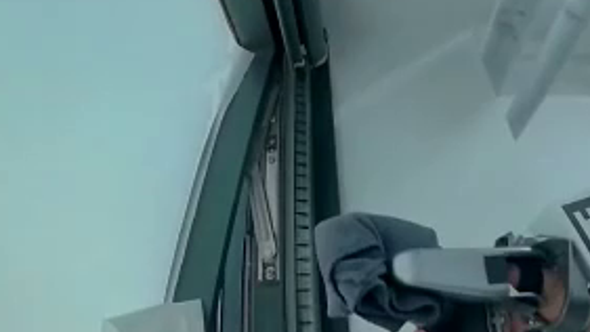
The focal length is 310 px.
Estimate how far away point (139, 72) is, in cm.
23.9
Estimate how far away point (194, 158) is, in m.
0.34
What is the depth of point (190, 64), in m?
0.32
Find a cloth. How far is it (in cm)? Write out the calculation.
Position in the image: (355, 246)
Edge pixels: (375, 215), (382, 327)
Apparent size = sqrt((382 - 375)^2 + (327 - 215)^2) = 112 px
Physical size: about 7.3 cm
Distance = focal length * physical size / apparent size = 310 * 7.3 / 112 = 20.2 cm
